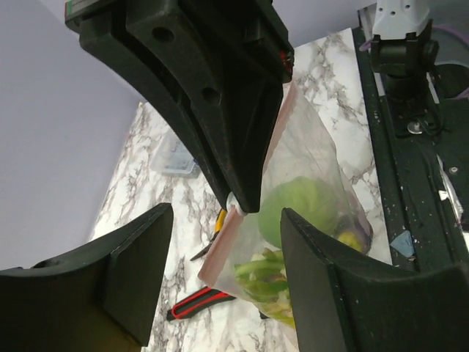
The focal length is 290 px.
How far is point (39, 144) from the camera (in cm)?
69.6
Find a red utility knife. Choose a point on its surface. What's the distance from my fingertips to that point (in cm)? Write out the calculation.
Where the fingertips would meet: at (224, 215), depth ~ 14.9 cm
Red utility knife: at (206, 297), depth ~ 49.9 cm
Ahead = object depth - fingertip depth = 49.9 - 14.9 = 35.0 cm
Right of the fingertips ~ -4.6 cm
Down from the fingertips ~ 18.7 cm
Total distance = sqrt(ahead**2 + right**2 + down**2) = sqrt(35.0**2 + (-4.6)**2 + 18.7**2) = 39.9 cm
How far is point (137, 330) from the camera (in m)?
0.083
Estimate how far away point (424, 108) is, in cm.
49.6
